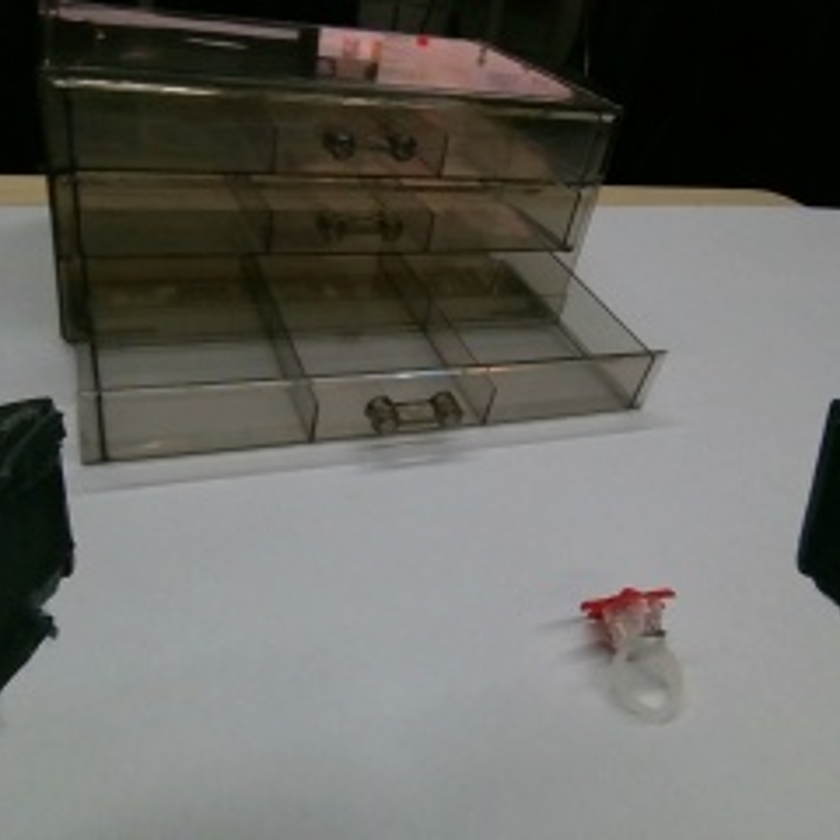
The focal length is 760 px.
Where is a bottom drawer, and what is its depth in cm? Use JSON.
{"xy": [306, 348], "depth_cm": 32.9}
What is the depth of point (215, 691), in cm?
19.4
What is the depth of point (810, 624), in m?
0.245
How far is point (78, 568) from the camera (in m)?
0.218
